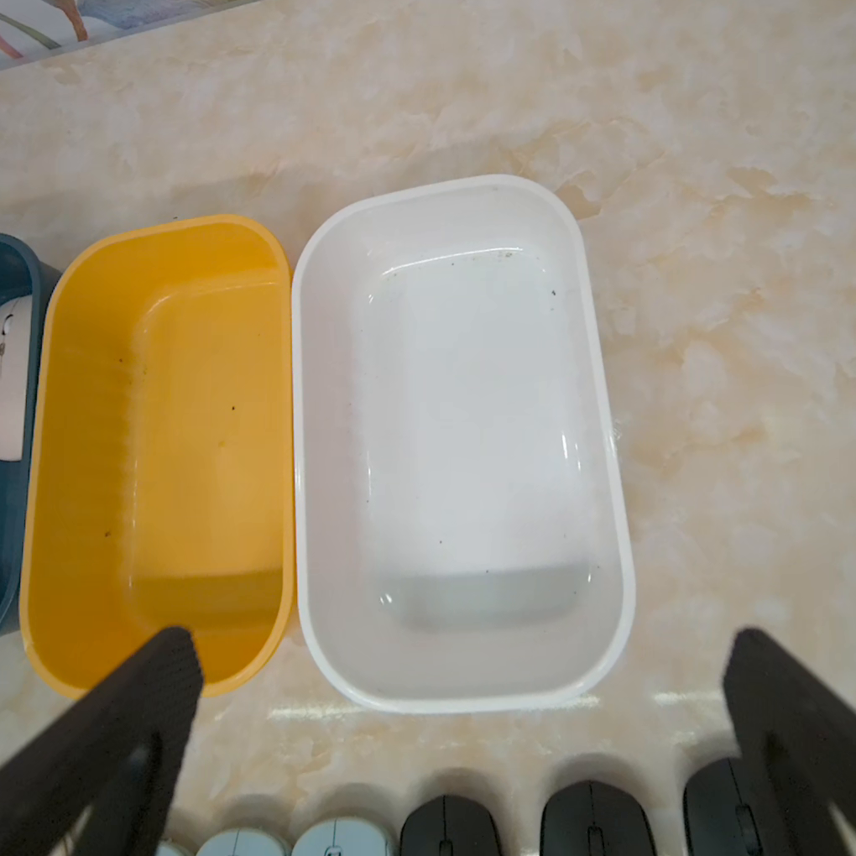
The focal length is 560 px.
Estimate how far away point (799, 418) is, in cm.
31.3
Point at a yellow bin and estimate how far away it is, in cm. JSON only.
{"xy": [164, 488], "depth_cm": 37.5}
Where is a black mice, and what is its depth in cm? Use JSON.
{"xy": [594, 821], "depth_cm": 27.5}
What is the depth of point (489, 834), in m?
0.282
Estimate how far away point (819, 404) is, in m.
0.313
